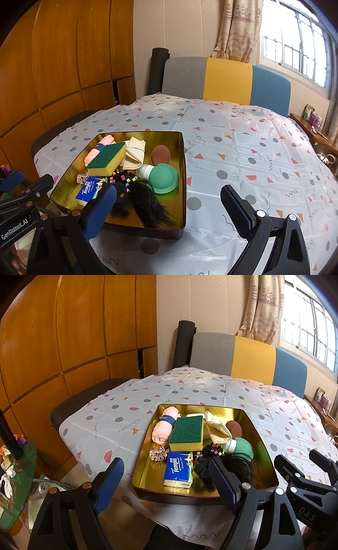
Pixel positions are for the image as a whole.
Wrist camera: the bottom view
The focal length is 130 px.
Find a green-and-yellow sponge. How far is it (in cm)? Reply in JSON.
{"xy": [187, 434], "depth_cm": 27.9}
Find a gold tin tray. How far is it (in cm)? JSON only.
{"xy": [264, 448], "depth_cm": 23.1}
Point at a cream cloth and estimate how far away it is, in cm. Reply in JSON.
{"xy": [216, 428], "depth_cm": 27.6}
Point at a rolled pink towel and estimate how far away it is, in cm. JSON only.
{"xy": [165, 425], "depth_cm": 32.9}
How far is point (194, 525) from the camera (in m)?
0.173
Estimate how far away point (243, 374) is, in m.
0.874
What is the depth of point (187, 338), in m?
1.052
